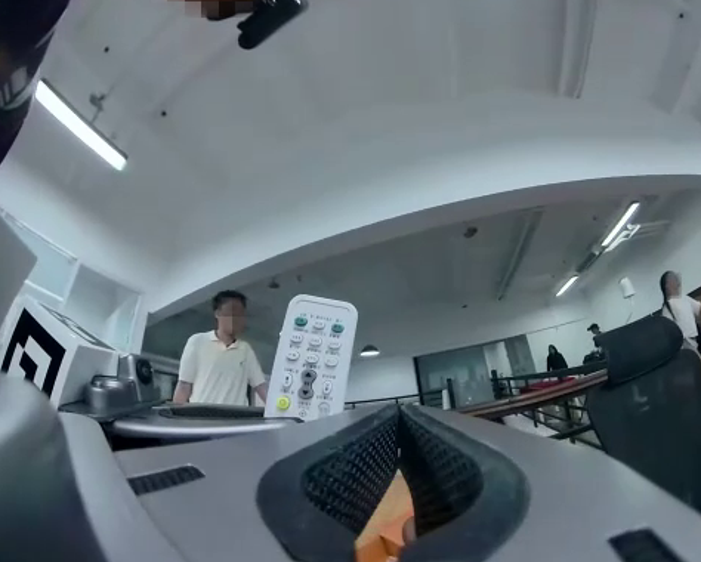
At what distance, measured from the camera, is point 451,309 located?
5635mm

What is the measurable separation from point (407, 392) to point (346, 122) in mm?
5782

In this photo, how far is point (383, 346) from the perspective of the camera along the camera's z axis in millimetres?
5963

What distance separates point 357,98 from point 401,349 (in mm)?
5470

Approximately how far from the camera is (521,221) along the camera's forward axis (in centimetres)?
299.0

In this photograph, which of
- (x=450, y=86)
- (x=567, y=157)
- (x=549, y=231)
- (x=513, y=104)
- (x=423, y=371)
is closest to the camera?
(x=567, y=157)

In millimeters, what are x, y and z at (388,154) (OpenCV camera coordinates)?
(299, -1130, 1838)

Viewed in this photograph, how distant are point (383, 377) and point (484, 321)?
123.44 inches

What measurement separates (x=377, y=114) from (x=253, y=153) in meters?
1.55

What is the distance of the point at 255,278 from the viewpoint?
211.5 cm

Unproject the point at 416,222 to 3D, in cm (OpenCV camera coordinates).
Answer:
(45.2, -41.7, 150.2)

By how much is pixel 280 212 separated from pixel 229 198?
1.20 meters

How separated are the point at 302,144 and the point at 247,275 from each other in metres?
1.65

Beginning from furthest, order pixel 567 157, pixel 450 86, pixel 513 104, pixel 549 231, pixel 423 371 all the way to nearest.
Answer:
1. pixel 423 371
2. pixel 549 231
3. pixel 450 86
4. pixel 513 104
5. pixel 567 157

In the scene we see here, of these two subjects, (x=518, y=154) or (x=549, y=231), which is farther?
(x=549, y=231)

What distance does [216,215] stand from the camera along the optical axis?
277.7 centimetres

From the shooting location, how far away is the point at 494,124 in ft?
4.96

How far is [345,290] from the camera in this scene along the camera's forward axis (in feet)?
15.77

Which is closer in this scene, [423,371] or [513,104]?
[513,104]

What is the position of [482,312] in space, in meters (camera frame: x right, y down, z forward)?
(3.535, 0.850, 5.293)

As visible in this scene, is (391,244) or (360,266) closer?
(391,244)

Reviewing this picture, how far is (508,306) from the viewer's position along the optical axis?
507.7 centimetres

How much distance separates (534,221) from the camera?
2.81 metres
